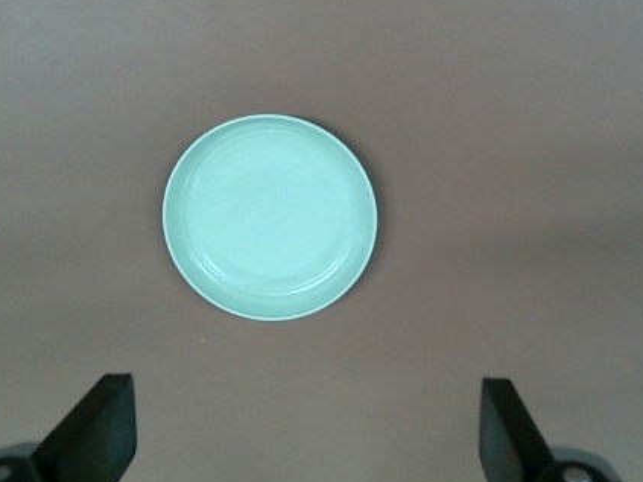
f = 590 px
- I need the width of the blue plate @ (268, 206). (in millimeters) Tell me briefly.
- Somewhere near 199 mm.
